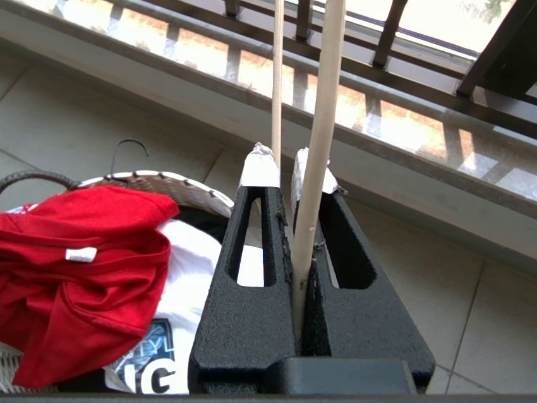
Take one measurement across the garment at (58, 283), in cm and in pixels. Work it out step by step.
Actual size ~ 19.4 cm
Endpoints: (42, 203), (77, 374)
Apparent size = sqrt((77 - 42)**2 + (374 - 203)**2) = 175 px
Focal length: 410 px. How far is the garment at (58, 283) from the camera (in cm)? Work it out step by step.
Distance from the camera = focal length * actual size / apparent size = 410 * 19.4 / 175 = 45.5 cm
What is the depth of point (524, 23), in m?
0.478
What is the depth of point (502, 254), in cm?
75.7
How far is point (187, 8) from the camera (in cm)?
69.3
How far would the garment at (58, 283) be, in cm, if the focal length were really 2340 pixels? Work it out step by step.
Distance from the camera = focal length * actual size / apparent size = 2340 * 19.4 / 175 = 259.4 cm
